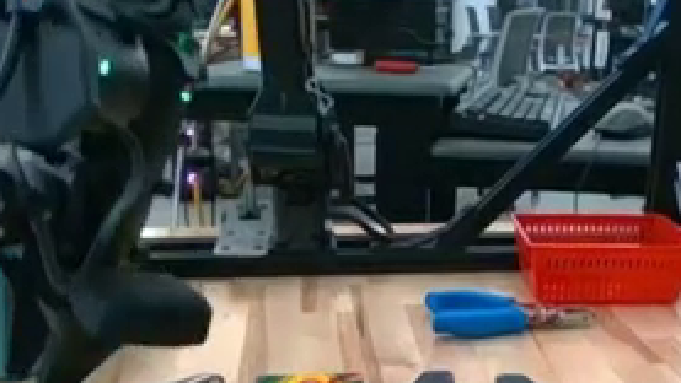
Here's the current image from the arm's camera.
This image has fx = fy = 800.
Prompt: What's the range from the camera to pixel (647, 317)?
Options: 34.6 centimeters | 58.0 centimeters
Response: 58.0 centimeters

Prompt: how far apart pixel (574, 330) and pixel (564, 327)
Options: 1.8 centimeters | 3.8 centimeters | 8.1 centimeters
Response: 1.8 centimeters

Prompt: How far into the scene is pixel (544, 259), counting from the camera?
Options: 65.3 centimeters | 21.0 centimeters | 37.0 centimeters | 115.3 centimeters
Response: 65.3 centimeters

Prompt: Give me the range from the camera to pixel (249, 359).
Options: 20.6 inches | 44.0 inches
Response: 20.6 inches

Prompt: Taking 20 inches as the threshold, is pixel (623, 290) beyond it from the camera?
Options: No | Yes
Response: Yes

